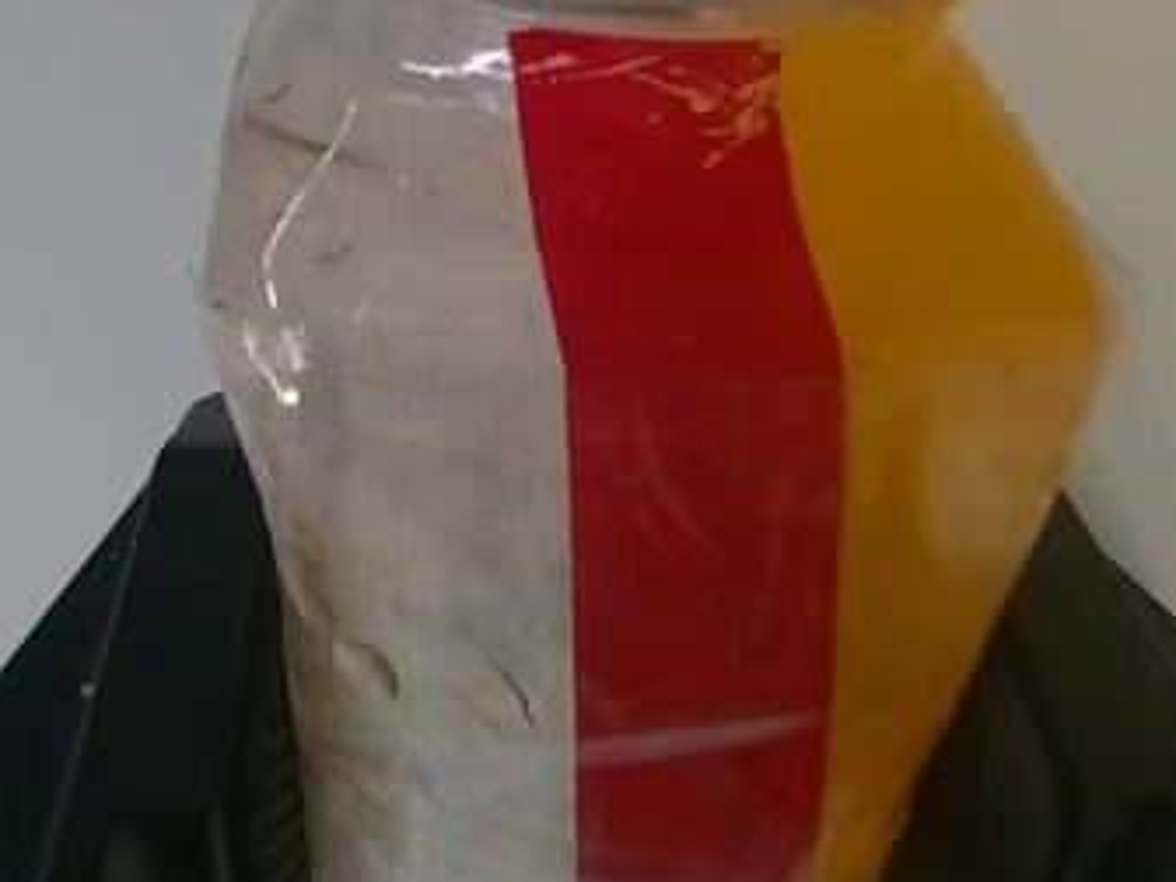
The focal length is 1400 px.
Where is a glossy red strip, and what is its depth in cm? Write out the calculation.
Position in the image: (680, 281)
Endpoints: (573, 578), (839, 565)
Apparent size = √((839 - 573)² + (578 - 565)²) = 266 px
Real size ≈ 1.2 cm
Distance = focal length × real size / apparent size = 1400 × 1.2 / 266 = 6.3 cm
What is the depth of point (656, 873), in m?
0.07
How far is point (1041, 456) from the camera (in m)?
0.07
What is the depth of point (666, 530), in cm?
6.1
